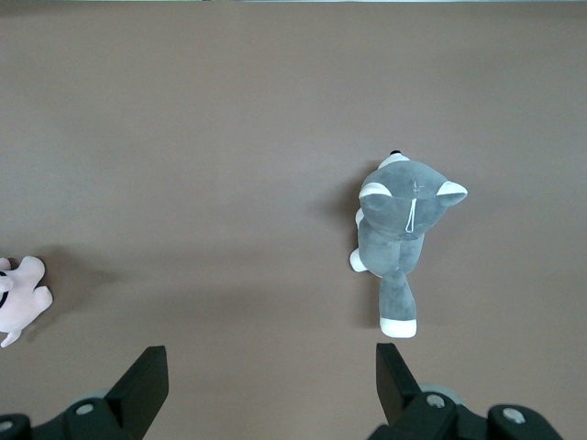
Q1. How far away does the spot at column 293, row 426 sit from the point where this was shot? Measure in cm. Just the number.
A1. 63.0

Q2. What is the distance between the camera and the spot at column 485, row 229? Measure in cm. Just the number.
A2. 61.8

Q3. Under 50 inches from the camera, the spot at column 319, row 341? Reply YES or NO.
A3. YES

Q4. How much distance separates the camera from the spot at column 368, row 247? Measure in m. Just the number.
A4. 0.553

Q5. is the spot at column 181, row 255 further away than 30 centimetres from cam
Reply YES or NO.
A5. YES

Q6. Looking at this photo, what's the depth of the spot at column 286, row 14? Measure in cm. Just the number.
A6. 59.7

